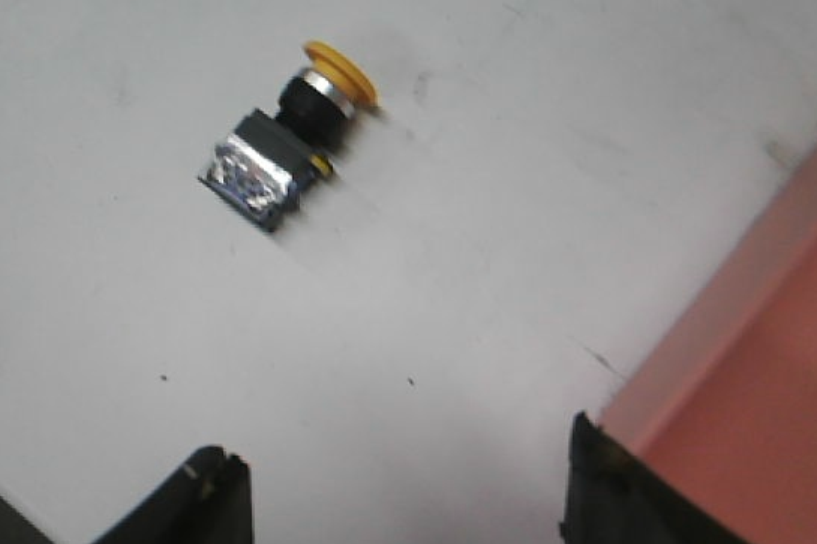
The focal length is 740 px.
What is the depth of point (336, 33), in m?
0.339
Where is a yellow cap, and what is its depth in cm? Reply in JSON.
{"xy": [329, 63], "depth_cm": 30.3}
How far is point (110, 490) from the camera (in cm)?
31.4
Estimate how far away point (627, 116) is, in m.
0.328
